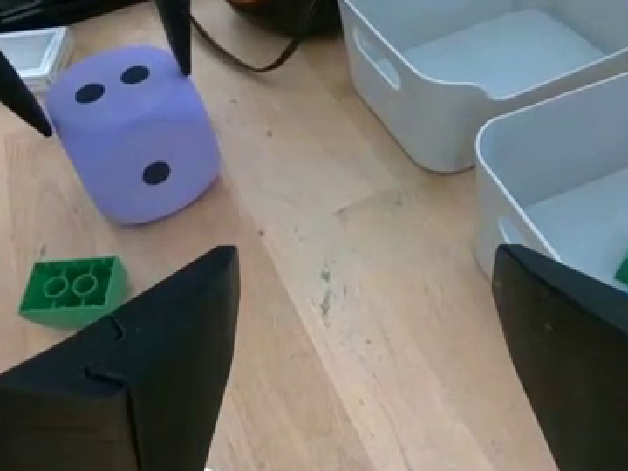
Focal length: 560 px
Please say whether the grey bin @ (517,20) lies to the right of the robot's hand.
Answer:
Yes.
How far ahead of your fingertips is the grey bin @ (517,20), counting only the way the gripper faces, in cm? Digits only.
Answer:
37.4
